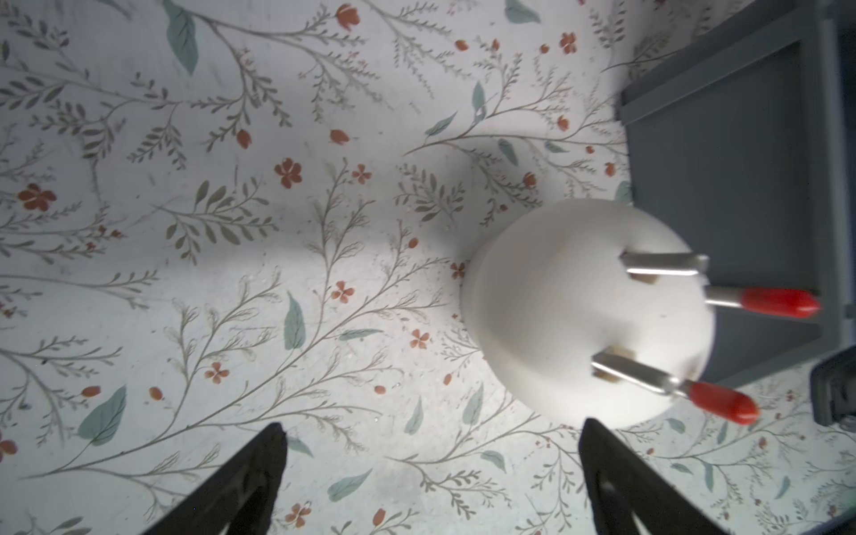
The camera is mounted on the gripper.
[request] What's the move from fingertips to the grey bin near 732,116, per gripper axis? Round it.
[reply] Right by 19 centimetres, up by 8 centimetres, forward by 14 centimetres
